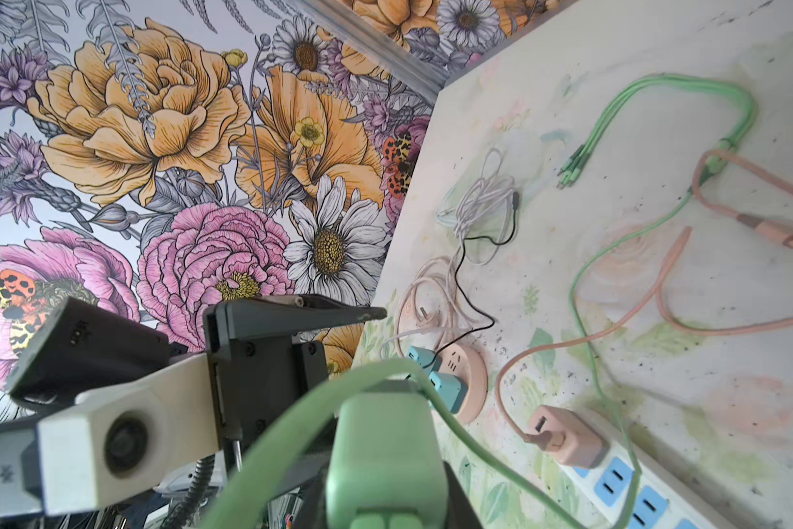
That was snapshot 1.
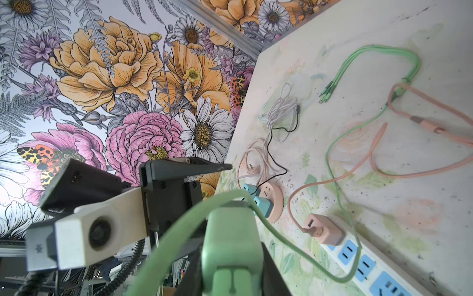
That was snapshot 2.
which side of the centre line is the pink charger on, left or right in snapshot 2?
right

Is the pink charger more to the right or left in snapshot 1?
right

